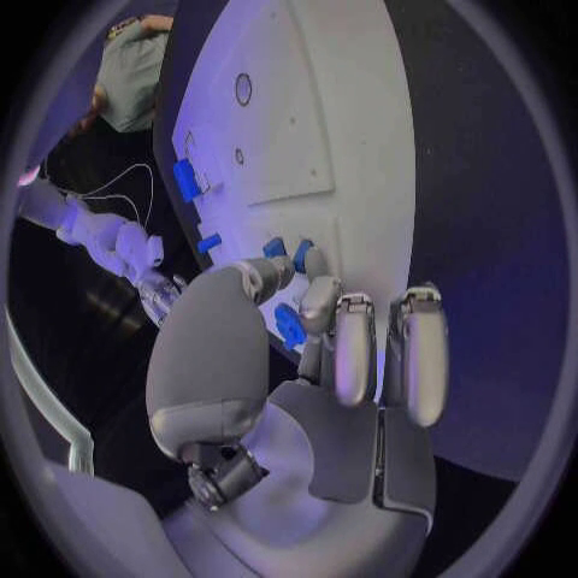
Seen from the camera, pixel (x=340, y=194) lies at a depth of 10.0 centimeters.
The real-world distance between pixel (x=239, y=175) and pixel (x=340, y=194) is approximately 10.9 centimeters.
The distance from the camera to pixel (x=300, y=160) is 9.9 centimeters.
The Euclidean distance from pixel (x=300, y=208) to pixel (x=334, y=128) measures 5.7 centimeters.
From the lens, pixel (x=239, y=175) is about 14.9 centimeters away.
The straight-line distance between pixel (x=396, y=230) and pixel (x=418, y=233) is 1.4 centimeters.
